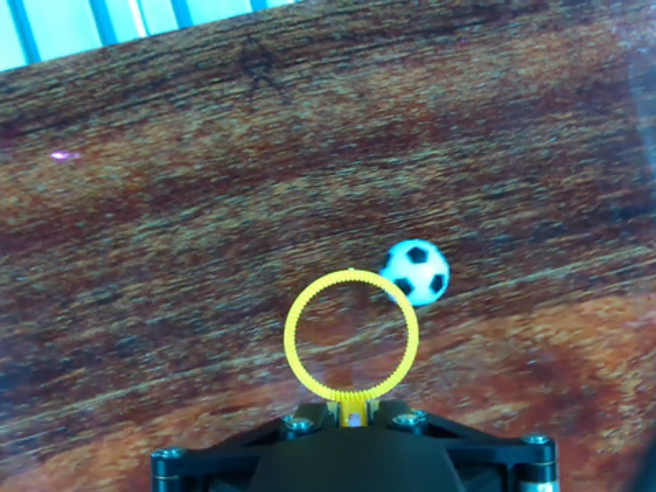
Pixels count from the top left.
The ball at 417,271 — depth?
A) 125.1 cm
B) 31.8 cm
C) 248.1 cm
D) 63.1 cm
B)
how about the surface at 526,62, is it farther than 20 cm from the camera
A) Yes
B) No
A)
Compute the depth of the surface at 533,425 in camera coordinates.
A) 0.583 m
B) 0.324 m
B)
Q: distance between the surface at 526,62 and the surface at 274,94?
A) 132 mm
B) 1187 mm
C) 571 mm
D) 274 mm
A)
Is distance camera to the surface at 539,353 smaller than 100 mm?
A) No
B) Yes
A)
